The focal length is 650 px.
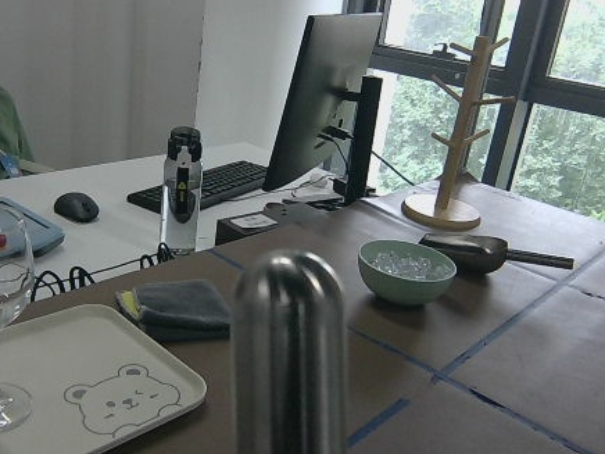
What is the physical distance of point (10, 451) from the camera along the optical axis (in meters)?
0.536

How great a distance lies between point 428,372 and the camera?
0.758 meters

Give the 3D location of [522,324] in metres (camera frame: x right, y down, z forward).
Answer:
(0.297, 0.132, 0.908)

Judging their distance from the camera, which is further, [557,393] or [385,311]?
[385,311]

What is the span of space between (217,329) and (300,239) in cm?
34.6

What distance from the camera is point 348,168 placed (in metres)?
1.379

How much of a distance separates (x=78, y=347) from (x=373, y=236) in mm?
586

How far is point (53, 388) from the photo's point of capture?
62.4 cm

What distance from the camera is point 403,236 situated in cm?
115.3

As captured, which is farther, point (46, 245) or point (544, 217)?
point (544, 217)

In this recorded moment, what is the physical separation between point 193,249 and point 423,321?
1.579 ft

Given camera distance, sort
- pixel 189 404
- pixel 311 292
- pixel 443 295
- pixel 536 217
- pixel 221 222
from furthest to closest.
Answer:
1. pixel 536 217
2. pixel 221 222
3. pixel 443 295
4. pixel 189 404
5. pixel 311 292

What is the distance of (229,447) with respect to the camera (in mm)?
589

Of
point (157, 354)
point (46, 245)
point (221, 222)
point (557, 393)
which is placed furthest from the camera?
point (221, 222)

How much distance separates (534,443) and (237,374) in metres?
0.627

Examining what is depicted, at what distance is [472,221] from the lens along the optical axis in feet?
4.081

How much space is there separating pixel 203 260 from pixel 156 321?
21.7cm

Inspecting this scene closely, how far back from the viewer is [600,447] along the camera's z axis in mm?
680

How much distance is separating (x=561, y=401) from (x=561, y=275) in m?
0.382

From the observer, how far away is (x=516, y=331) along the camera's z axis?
0.884 metres

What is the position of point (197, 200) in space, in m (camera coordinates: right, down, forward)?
(-0.187, -0.047, 1.141)

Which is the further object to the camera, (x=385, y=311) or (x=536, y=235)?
(x=536, y=235)

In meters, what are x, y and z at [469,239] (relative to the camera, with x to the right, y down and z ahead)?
(0.266, 0.020, 1.062)
